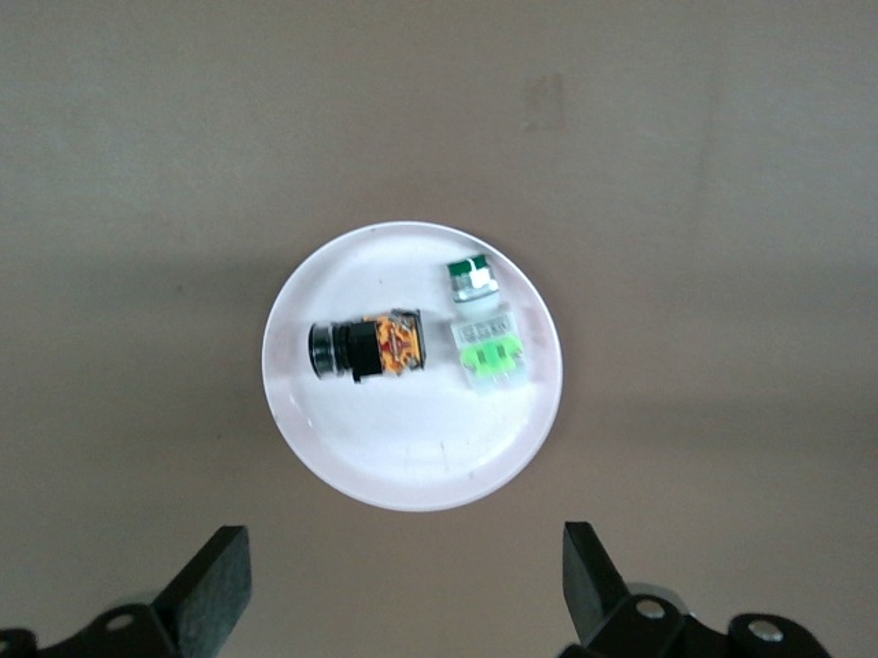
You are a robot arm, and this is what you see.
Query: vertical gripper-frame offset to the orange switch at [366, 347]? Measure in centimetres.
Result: 4.2 up
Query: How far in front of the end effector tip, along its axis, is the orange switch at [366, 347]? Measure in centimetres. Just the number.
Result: 15.2
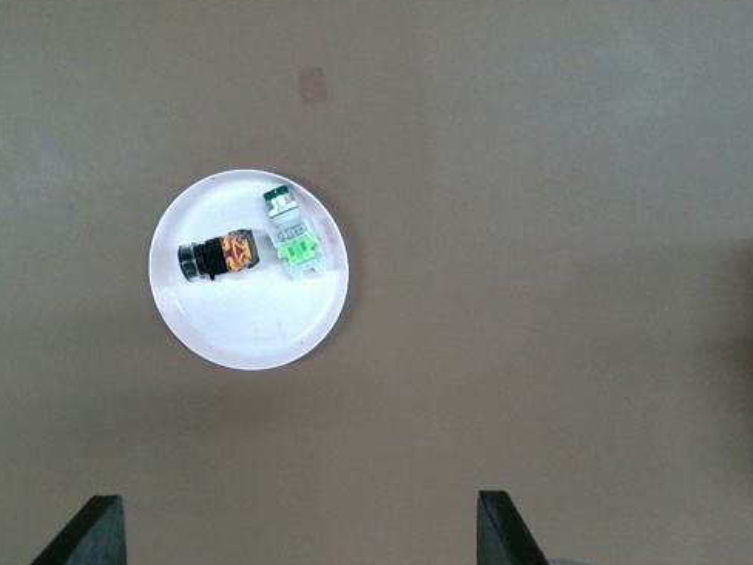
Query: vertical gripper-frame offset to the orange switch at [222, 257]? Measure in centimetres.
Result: 5.0 up
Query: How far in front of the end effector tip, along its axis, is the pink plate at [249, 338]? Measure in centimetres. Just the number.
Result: 40.6
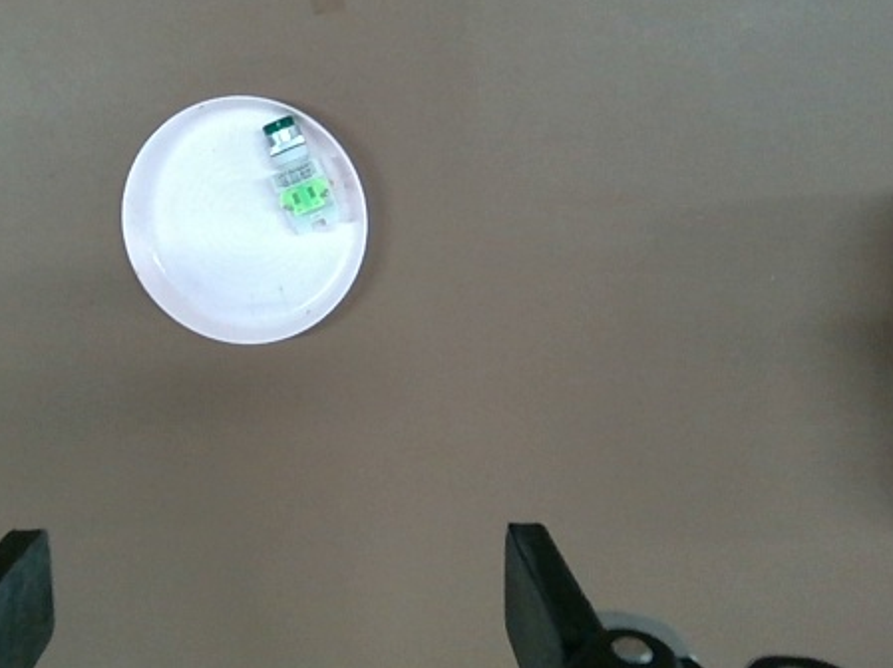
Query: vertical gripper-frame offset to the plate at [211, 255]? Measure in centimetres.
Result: 2.1 up
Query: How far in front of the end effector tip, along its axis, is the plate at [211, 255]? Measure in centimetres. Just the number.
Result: 43.1
